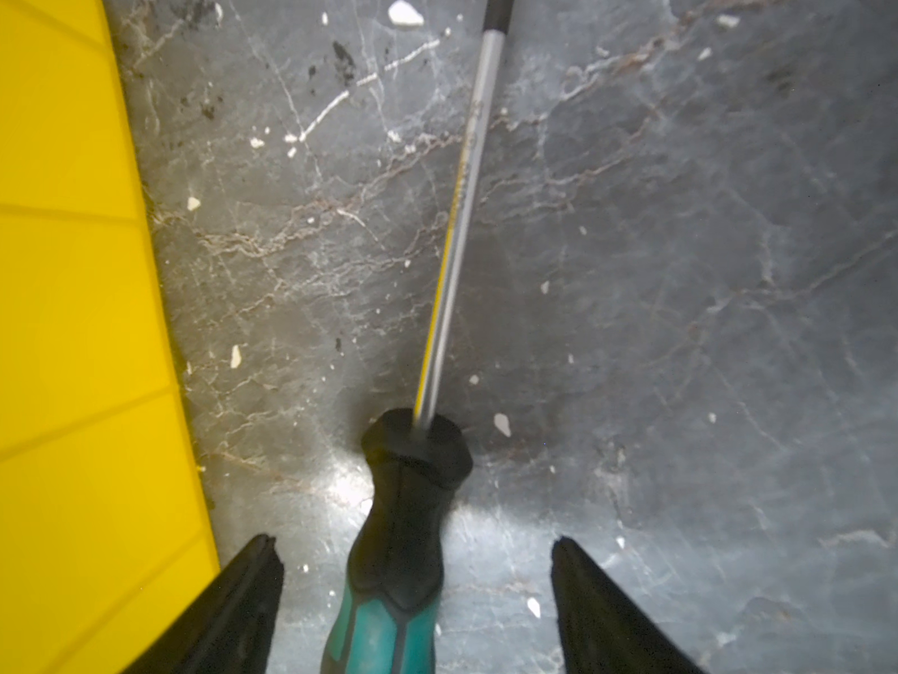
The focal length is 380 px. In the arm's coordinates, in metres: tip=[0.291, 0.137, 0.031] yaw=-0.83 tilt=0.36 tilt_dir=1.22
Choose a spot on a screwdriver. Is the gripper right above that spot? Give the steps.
Screwdriver: at (379, 641)
Spot straight below the gripper: (427, 553)
Gap right in the picture ≈ -0.012 m
Gap up in the picture ≈ -0.020 m
Picture right, in the arm's axes = (cos(yaw), sin(yaw)) = (cos(-0.83), sin(-0.83)) = (0.675, -0.738)
Picture up, in the arm's axes = (-sin(yaw), cos(yaw)) = (0.738, 0.675)
Move = gap right × picture right + gap up × picture up = -0.012 × (0.675, -0.738) + (-0.020) × (0.738, 0.675) = (-0.023, -0.005) m
New position = tip + move = (0.291, 0.137) + (-0.023, -0.005) = (0.268, 0.132) m
Length of the move = √((-0.023)² + (-0.005)²) = 0.024 m
Lined up (within 0.02 m)? 0.024 ≥ 0.02, so no
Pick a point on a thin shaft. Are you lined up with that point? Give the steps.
Thin shaft: at (492, 37)
Spot straight below the gripper: (427, 553)
Gap right in the picture ≈ 0.012 m
Gap up in the picture ≈ 0.117 m
Picture right, in the arm's axes = (cos(yaw), sin(yaw)) = (cos(-0.83), sin(-0.83)) = (0.675, -0.738)
Picture up, in the arm's axes = (-sin(yaw), cos(yaw)) = (0.738, 0.675)
Move = gap right × picture right + gap up × picture up = 0.012 × (0.675, -0.738) + 0.117 × (0.738, 0.675) = (0.094, 0.070) m
New position = tip + move = (0.291, 0.137) + (0.094, 0.070) = (0.385, 0.207) m
Length of the move = √(0.094² + 0.070²) = 0.117 m
Lined up (within 0.02 m)? 0.117 ≥ 0.02, so no
